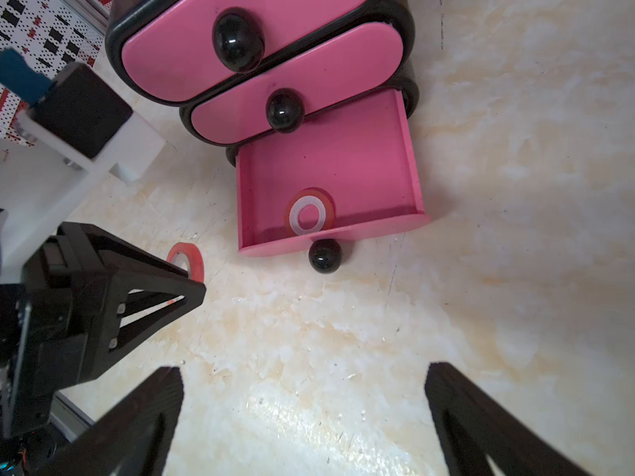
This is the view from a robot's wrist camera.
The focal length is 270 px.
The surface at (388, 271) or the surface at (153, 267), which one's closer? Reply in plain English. The surface at (153, 267) is closest.
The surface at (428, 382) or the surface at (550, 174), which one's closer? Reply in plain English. The surface at (428, 382) is closest.
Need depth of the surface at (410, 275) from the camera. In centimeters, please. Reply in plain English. 24.0 cm or so.
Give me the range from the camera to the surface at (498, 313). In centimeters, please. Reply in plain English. 21.2 cm, roughly.
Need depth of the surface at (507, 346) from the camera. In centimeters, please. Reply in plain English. 20.5 cm from the camera.
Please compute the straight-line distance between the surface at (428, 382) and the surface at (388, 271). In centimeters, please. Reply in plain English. roughly 15.4 cm
